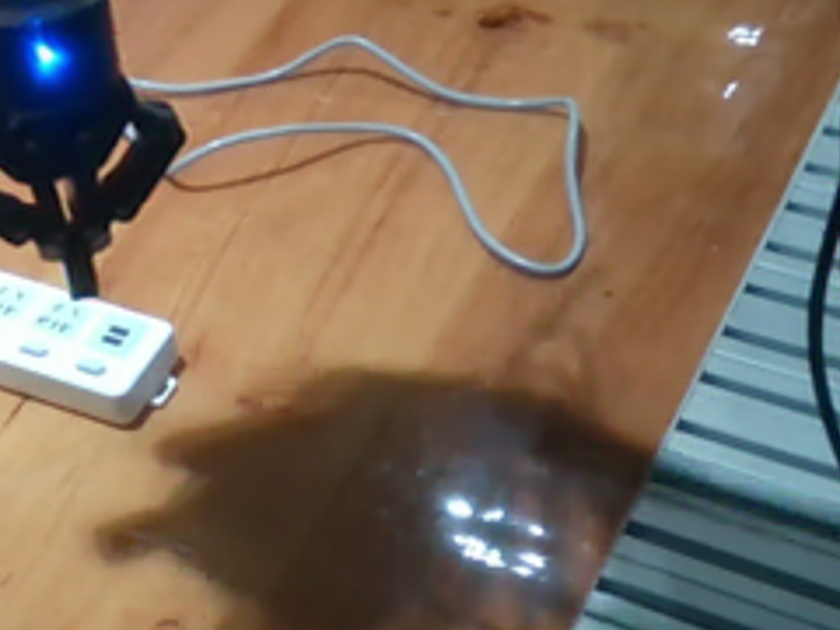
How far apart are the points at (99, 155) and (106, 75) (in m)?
0.05
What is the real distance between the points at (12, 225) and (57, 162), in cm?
4.0
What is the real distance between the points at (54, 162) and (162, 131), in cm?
5.4
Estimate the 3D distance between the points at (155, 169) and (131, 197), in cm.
1.9
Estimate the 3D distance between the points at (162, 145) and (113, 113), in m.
0.03
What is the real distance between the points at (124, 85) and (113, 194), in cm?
6.5
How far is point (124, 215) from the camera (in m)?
0.80
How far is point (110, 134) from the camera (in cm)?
77.2
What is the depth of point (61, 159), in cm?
77.2
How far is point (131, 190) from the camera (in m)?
0.80
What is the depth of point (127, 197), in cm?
79.7
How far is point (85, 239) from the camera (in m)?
0.81
